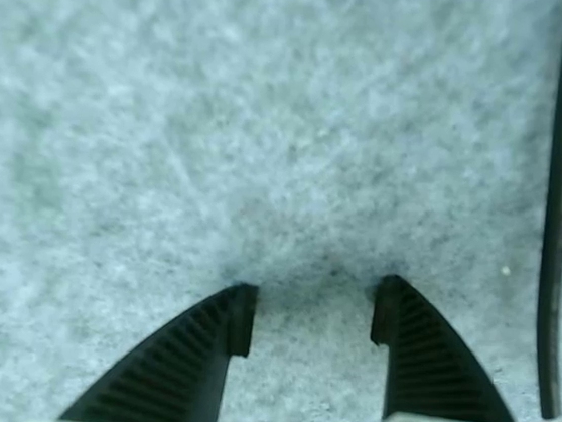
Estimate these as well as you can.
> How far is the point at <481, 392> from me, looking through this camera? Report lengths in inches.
3.3 inches
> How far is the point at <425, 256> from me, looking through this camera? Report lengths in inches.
4.5 inches
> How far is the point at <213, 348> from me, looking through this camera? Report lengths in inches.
3.7 inches
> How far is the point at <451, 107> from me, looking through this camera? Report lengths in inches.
3.4 inches
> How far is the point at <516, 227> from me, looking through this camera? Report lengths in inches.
4.3 inches
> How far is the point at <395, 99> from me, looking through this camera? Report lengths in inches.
3.3 inches
